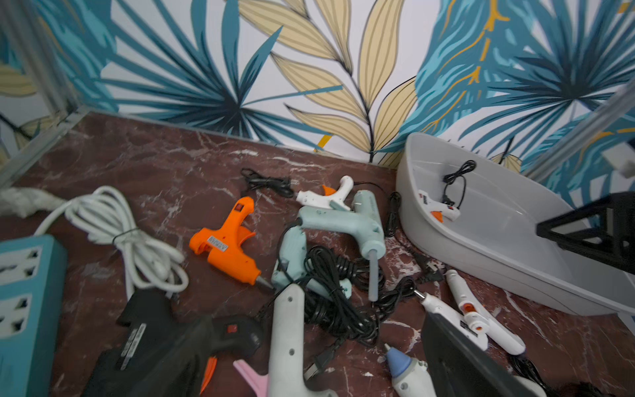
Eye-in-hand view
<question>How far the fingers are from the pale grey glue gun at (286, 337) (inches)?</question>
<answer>6.9in.</answer>
